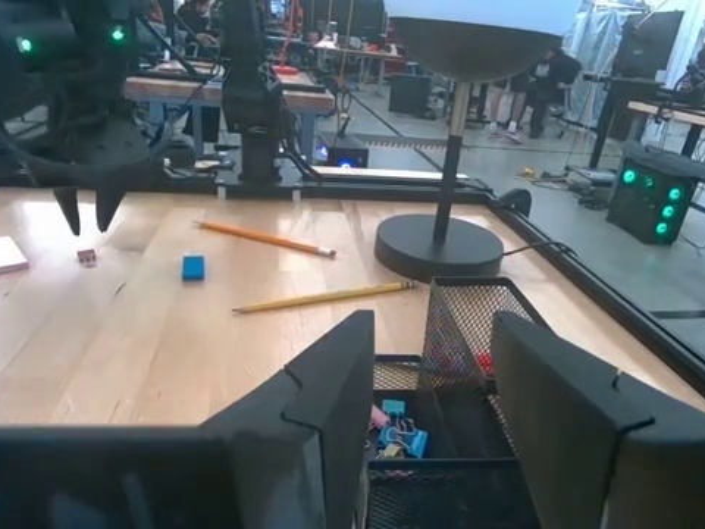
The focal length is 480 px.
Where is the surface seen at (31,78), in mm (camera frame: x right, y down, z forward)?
(-222, -129, 344)

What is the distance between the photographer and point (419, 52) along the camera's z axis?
0.455 m

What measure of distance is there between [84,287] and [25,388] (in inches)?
5.63

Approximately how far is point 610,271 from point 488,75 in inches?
92.53

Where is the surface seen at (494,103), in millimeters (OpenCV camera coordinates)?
(1339, -1516, 4440)

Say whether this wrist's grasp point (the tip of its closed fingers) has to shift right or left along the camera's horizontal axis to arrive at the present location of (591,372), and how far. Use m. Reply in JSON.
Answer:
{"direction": "right", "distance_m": 0.020}

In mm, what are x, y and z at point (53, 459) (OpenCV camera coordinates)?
(-22, 15, 37)

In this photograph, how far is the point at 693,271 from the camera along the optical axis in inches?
99.30

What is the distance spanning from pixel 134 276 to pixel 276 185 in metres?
0.281

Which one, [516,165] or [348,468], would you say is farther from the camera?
[516,165]

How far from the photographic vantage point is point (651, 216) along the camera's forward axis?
277.1 centimetres

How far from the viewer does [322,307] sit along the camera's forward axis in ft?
1.480

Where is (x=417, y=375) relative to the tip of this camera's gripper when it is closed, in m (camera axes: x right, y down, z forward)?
(0.033, 0.066, 0.254)

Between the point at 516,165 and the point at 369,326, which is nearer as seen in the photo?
the point at 369,326

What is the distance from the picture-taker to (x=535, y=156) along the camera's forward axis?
13.131 ft

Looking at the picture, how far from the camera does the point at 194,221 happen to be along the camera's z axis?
0.621 m

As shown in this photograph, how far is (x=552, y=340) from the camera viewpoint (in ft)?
0.283

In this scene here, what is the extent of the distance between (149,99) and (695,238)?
314.1 centimetres

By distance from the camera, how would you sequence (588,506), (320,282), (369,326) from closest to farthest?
(588,506), (369,326), (320,282)

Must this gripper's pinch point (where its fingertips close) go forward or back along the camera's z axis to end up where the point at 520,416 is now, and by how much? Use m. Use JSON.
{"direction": "back", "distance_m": 0.021}

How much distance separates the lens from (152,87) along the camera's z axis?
1.805 meters

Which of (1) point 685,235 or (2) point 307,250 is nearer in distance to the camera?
(2) point 307,250

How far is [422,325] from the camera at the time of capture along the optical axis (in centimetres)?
43.7

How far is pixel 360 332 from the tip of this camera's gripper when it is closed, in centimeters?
2.3

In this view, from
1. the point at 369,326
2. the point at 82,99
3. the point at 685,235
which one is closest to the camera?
the point at 369,326

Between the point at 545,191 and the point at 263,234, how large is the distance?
3.530 m

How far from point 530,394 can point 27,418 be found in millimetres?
331
